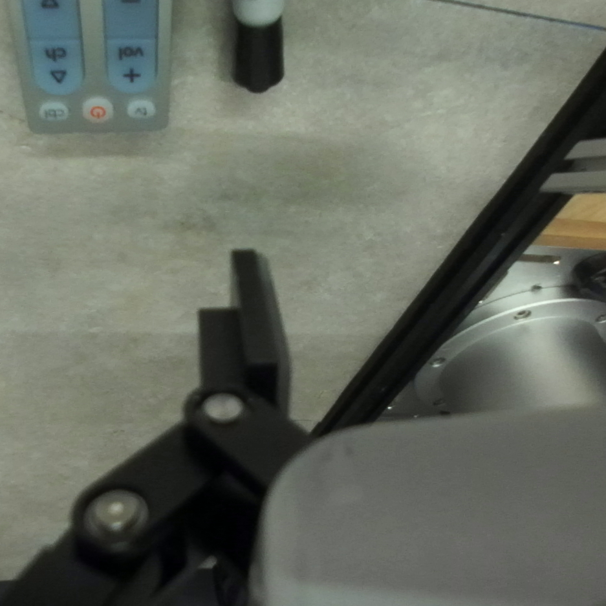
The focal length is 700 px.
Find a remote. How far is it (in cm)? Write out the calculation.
Position in the image: (91, 39)
Endpoints: (10, 20), (171, 20)
Size in pixels = 171 − 10 = 161 px
Actual size ≈ 4.6 cm
Distance from the camera = focal length × actual size ÷ size in pixels = 700 × 4.6 ÷ 161 = 20.0 cm
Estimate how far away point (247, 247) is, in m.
0.32
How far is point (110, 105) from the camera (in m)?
0.23
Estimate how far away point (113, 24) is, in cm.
20.3
